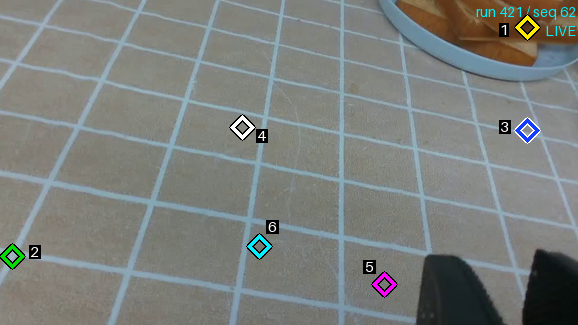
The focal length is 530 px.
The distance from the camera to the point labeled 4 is 31.6 centimeters.
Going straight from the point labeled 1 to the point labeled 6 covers 28.7 centimeters.
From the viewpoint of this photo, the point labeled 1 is 41.0 centimeters away.
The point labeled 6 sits 26.0 centimeters from the camera.
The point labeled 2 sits 22.8 centimeters from the camera.
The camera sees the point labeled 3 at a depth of 38.4 centimeters.
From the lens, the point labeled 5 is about 26.2 centimeters away.
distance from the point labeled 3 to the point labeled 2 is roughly 33.5 centimeters
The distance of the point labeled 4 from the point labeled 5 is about 12.3 centimeters.
